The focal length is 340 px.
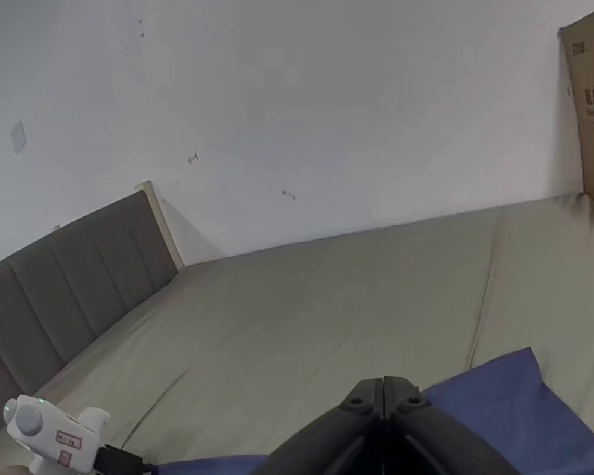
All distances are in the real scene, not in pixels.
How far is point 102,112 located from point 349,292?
4.478 feet

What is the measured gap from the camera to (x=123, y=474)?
33.5 cm

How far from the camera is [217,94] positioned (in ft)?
3.67

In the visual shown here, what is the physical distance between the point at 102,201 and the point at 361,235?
1291mm

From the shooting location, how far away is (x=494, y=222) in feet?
2.59

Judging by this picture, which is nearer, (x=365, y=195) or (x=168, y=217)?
(x=365, y=195)

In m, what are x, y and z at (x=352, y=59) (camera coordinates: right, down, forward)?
(0.142, -0.525, 0.916)

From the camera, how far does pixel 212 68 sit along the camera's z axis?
1.09 metres

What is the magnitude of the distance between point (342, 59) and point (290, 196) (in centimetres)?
47.3

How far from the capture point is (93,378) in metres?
0.72

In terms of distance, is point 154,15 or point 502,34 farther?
point 154,15

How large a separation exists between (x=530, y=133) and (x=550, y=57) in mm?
239

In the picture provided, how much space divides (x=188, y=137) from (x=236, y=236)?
41.5 centimetres

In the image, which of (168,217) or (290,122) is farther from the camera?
(168,217)

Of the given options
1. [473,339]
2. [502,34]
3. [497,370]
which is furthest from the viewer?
[502,34]

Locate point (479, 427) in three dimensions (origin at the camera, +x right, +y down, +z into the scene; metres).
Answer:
(0.186, 0.209, 0.294)

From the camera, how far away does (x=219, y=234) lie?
133.1cm

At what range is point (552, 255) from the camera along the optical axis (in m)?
0.54

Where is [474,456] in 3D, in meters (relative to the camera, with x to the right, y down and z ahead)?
(0.036, 0.049, 0.058)

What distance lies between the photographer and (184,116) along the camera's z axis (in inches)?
47.12

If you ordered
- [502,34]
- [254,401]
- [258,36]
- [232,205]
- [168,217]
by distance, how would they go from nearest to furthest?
[254,401] < [502,34] < [258,36] < [232,205] < [168,217]

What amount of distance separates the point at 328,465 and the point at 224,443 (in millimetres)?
433

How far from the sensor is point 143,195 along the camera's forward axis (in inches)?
52.15
